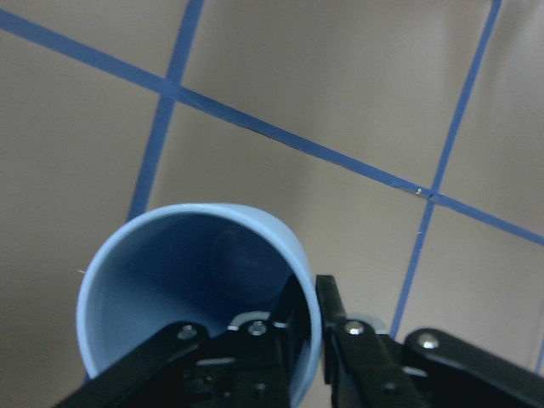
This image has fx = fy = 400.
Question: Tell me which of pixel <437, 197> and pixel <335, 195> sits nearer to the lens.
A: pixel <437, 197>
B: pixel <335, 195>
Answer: B

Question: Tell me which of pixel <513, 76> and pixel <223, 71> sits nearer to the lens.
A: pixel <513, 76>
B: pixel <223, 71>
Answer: B

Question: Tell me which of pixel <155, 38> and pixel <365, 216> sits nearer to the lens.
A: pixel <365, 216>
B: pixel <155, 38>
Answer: B

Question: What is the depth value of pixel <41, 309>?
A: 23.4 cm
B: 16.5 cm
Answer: A

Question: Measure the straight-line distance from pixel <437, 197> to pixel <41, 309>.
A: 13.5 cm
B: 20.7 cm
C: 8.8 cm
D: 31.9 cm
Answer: D

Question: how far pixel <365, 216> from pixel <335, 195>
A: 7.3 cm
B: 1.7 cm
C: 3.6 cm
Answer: C

